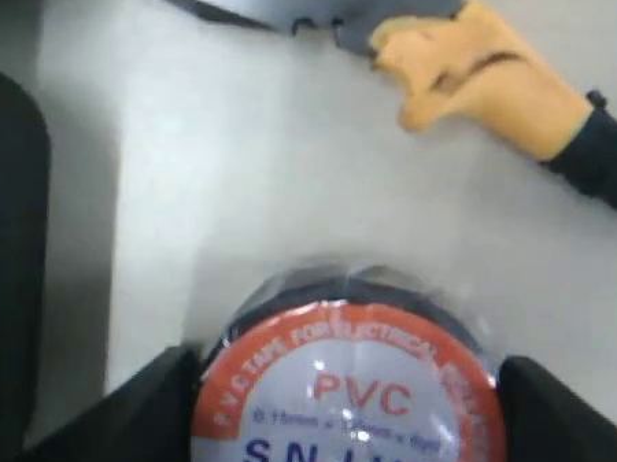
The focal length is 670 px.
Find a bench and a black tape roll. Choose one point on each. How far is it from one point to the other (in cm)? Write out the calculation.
Bench: pixel (302, 165), depth ≈ 11.8 cm
Black tape roll: pixel (350, 447), depth ≈ 10.4 cm
Offset in the image plane ≈ 4.6 cm
Depth offset = 11.8 - 10.4 = 1.4 cm
Total distance = √(offset in the image plane² + depth offset²) = √(4.6² + 1.4²) = 4.8 cm
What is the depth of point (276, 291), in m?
0.11
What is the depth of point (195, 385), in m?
0.11
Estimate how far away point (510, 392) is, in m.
0.11
